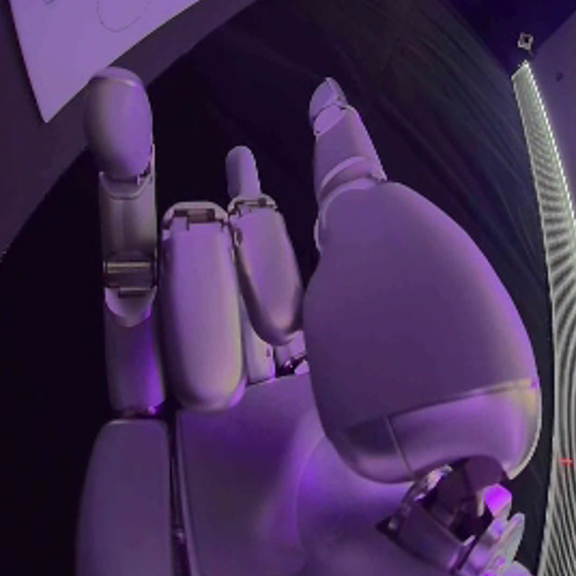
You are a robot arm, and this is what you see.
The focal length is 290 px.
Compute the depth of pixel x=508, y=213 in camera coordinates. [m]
1.36 m
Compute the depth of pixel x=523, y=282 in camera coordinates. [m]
1.28 m
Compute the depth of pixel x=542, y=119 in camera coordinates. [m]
1.80 m
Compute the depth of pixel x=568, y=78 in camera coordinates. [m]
1.53 m
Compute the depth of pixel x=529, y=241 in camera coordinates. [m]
1.44 m
